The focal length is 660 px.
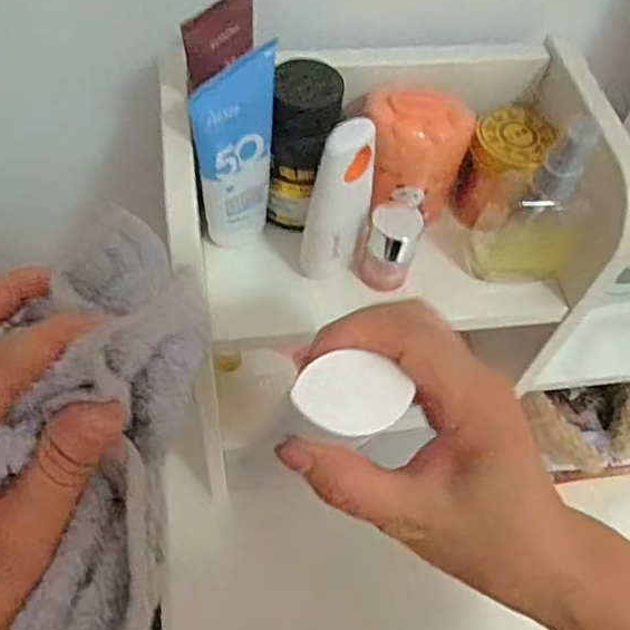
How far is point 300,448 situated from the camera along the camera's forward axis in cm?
23.7

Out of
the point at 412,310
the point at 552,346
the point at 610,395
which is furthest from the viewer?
the point at 610,395

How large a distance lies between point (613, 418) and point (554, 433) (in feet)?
0.265

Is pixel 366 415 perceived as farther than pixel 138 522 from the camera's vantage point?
Yes

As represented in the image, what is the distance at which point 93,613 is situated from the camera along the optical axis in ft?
0.640

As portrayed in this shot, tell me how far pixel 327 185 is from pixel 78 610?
0.737 ft

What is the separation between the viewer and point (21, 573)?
0.200 metres

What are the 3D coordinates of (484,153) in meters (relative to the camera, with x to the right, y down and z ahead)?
(0.101, -0.097, 0.393)

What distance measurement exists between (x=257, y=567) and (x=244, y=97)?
1.405ft

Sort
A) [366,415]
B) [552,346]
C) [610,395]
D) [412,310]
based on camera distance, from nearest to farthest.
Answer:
1. [366,415]
2. [412,310]
3. [552,346]
4. [610,395]

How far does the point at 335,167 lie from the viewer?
0.332 meters

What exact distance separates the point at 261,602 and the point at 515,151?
1.427ft

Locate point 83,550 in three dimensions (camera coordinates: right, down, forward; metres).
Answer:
(-0.072, 0.073, 0.205)

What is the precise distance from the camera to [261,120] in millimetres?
342

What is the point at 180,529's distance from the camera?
574 mm

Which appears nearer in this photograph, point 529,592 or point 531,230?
point 529,592

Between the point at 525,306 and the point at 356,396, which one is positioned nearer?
the point at 356,396

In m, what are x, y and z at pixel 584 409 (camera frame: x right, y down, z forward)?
(0.265, 0.093, 0.654)

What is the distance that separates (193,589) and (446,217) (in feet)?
1.242

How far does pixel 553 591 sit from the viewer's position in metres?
0.243

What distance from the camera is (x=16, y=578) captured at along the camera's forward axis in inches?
7.84

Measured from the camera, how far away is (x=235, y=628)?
1.878ft

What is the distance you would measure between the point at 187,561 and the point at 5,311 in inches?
15.94
